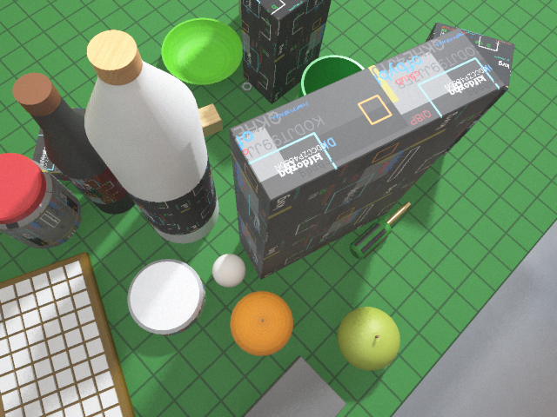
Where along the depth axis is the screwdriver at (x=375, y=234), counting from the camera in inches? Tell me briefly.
21.4 inches or so.
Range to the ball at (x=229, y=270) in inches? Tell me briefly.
Around 19.7 inches.
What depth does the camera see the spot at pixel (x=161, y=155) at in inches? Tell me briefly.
Roughly 12.9 inches.
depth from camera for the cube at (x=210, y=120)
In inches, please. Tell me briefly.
Roughly 22.7 inches.
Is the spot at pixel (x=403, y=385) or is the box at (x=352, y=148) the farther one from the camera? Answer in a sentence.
The spot at pixel (x=403, y=385) is the more distant one.
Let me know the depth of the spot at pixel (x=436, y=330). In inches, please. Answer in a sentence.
Its depth is about 20.9 inches.
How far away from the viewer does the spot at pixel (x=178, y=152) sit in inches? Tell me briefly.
Looks like 13.2 inches.
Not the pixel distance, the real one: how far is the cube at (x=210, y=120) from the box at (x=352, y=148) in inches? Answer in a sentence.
The distance is about 13.1 inches.
